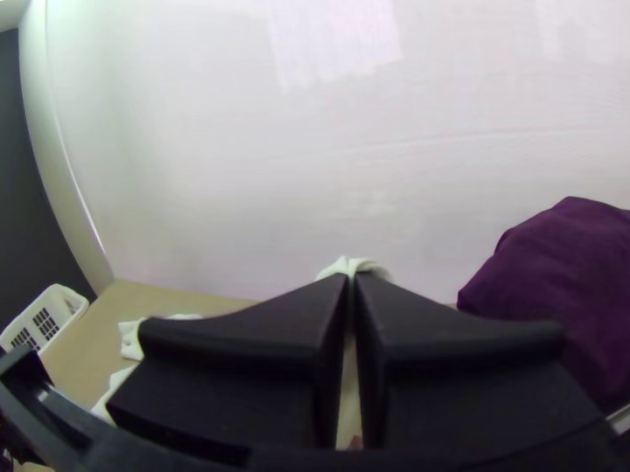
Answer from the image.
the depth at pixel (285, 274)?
approx. 65.8 centimetres
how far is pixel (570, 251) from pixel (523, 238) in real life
approx. 4.3 centimetres
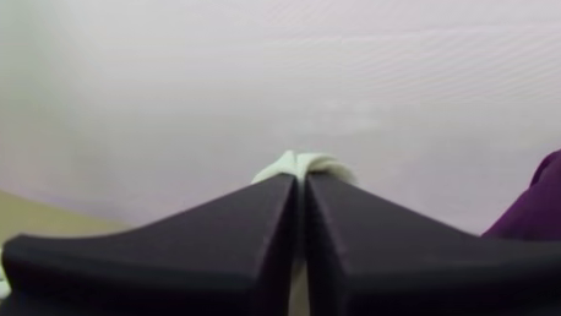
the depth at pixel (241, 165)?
approx. 61.5 centimetres
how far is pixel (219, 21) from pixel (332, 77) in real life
approx. 16.1 centimetres
